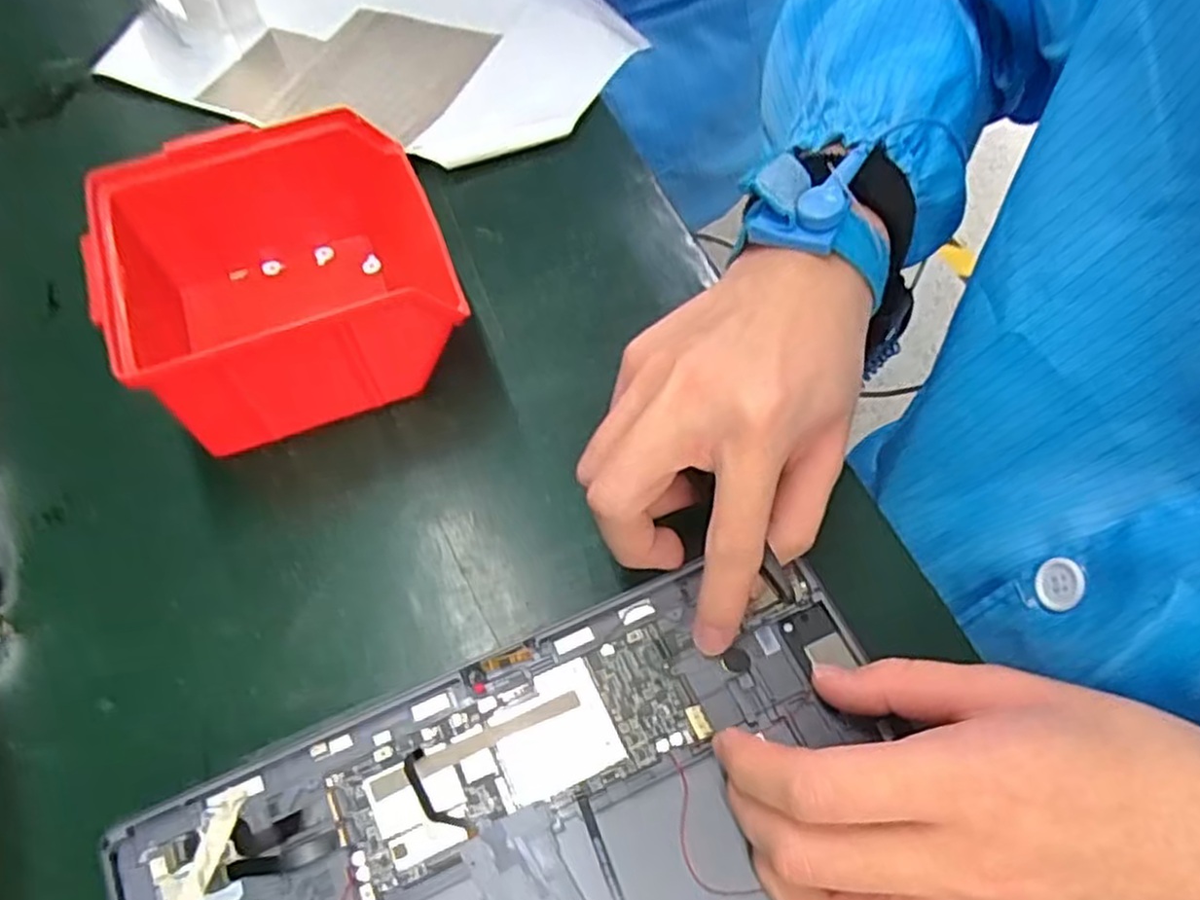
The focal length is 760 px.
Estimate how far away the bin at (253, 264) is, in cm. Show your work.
Edges: (99, 331), (437, 219)
Physical span ≈ 15.8 cm
Span in pixels = √((437 - 99)² + (331 - 219)²) = 356 px
Depth = focal length · physical span / span in pixels = 760 · 15.8 / 356 = 33.7 cm
